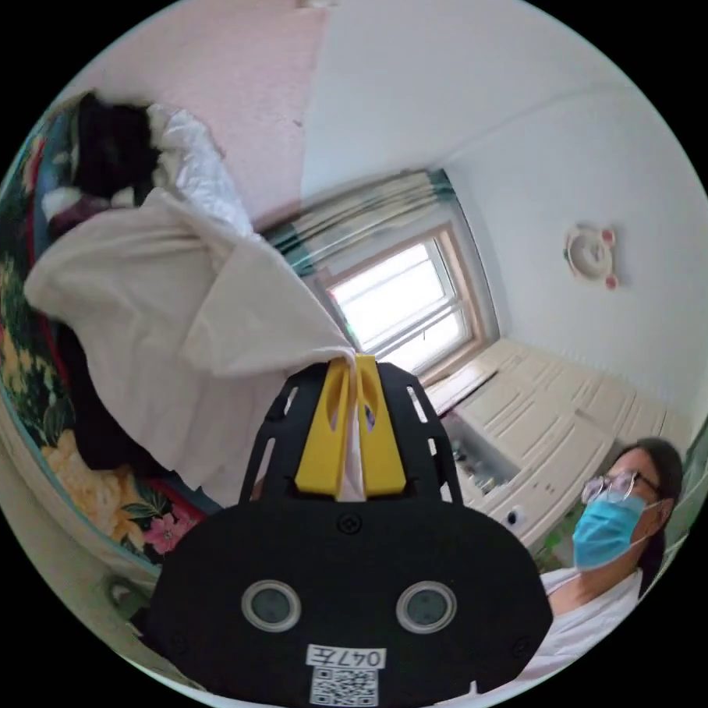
Question: Range to the surface at (484,330) in centimetres? Answer in JSON.
Answer: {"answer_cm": 290}

Question: is the surface at (214,181) nearer to camera compared to the surface at (490,421)
Answer in JSON.
Answer: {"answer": true}

Question: What distance separates the surface at (543,327) from the camera in centimetres? Answer in JSON.
Answer: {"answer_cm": 203}

